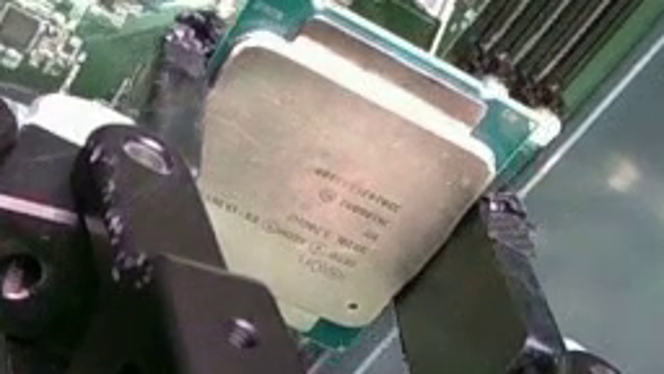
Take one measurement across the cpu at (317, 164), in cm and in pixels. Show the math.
Real size ≈ 4.1 cm
Endpoints: (206, 102), (445, 237)
Size in the image = sqrt((445 - 206)^2 + (237 - 102)^2) = 274 px
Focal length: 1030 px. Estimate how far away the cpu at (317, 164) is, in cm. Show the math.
Depth = focal length * real size / size in the image = 1030 * 4.1 / 274 = 15.4 cm
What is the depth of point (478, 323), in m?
0.139
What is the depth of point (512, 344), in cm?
13.0
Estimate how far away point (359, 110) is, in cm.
14.1
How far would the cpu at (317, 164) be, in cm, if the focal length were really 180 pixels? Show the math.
Depth = focal length * real size / size in the image = 180 * 4.1 / 274 = 2.7 cm
